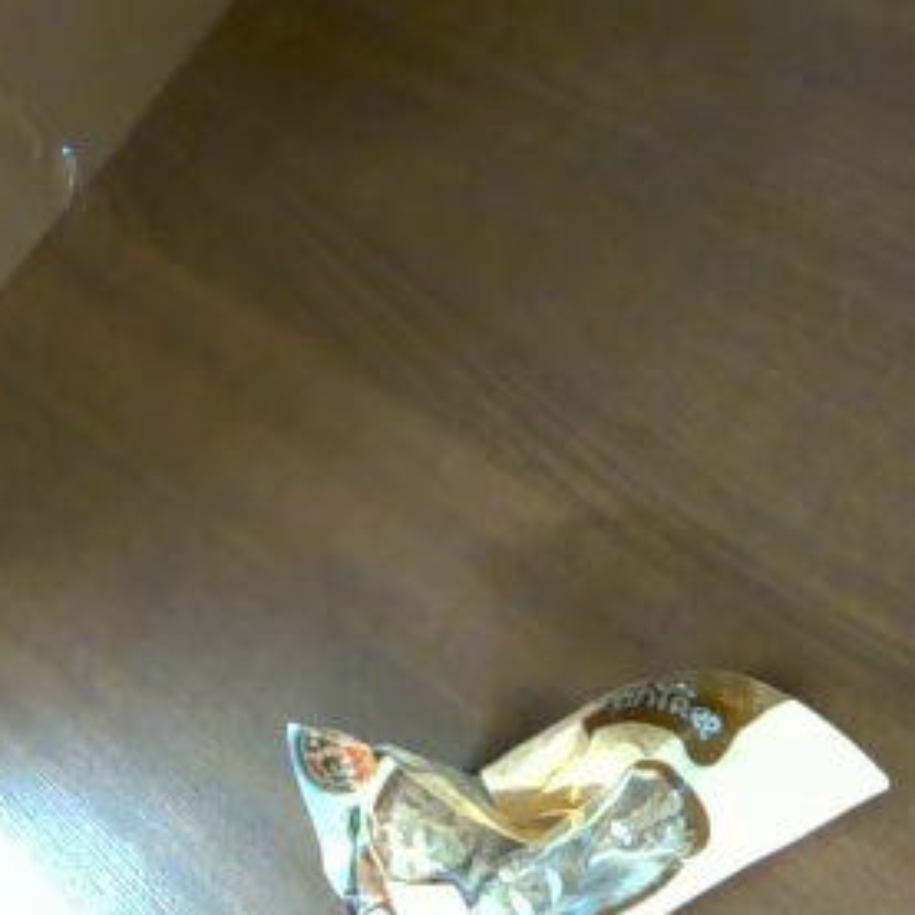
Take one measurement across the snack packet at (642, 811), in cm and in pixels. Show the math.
Actual span ≈ 19.9 cm
Endpoints: (343, 901), (856, 748)
Span in the image = √((856 - 343)² + (901 - 748)²) = 535 px
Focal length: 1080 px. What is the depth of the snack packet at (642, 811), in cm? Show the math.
Depth = focal length · actual span / span in the image = 1080 · 19.9 / 535 = 40.2 cm
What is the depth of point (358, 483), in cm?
50.1
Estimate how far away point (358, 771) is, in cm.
40.9
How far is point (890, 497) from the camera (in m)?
0.445
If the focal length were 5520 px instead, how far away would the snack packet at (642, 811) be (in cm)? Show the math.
Depth = focal length · actual span / span in the image = 5520 · 19.9 / 535 = 205.3 cm
